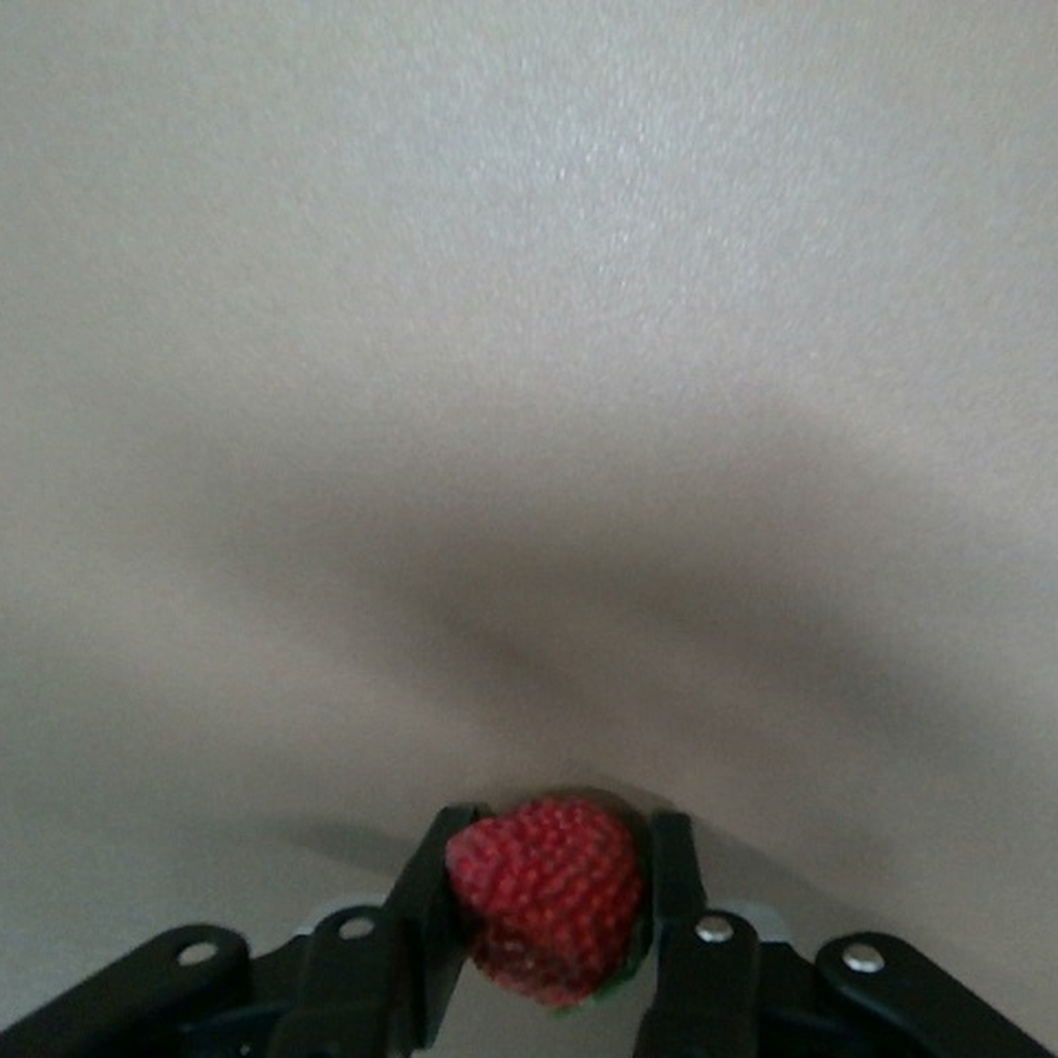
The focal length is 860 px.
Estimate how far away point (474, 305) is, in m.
0.14
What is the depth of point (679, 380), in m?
0.14
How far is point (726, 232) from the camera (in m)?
0.14
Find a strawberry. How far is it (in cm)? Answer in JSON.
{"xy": [545, 876], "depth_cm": 13.0}
